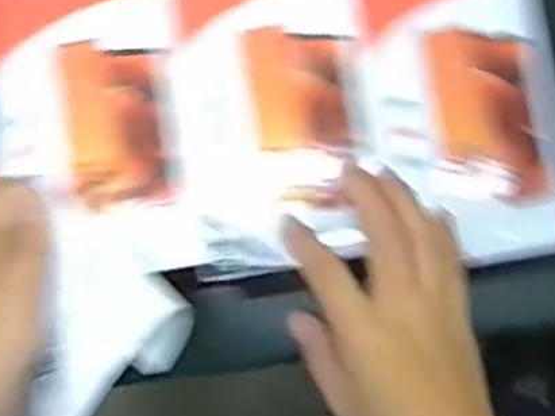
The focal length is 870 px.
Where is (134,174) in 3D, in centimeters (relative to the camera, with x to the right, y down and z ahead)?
(-6.8, -1.6, 43.8)

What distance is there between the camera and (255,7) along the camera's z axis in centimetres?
43.6

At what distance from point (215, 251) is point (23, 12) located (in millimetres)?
153

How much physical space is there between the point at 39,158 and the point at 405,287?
192 mm

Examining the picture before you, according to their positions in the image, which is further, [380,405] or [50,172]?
[50,172]

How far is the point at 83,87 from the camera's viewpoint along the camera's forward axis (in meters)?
0.45

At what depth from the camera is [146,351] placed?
387 mm

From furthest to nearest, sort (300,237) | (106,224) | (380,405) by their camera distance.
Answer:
(106,224) → (300,237) → (380,405)

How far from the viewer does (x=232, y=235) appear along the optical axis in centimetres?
43.4

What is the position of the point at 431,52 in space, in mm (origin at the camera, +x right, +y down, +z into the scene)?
(78, -80, 434)

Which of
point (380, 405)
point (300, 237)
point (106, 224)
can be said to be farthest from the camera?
point (106, 224)

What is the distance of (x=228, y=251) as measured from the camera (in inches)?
16.99

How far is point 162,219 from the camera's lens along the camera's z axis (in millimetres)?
437

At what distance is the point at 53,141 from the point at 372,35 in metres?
0.17

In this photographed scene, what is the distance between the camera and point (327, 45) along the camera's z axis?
42.9cm

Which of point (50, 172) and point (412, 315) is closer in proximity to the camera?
point (412, 315)

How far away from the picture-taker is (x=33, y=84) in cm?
44.9

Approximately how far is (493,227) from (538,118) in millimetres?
61

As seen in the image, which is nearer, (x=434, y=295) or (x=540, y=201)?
(x=434, y=295)

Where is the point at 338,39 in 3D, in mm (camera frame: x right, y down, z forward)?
(30, -84, 430)

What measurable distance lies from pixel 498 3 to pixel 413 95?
0.214ft

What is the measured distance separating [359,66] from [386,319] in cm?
13.6

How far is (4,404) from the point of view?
15.88 inches
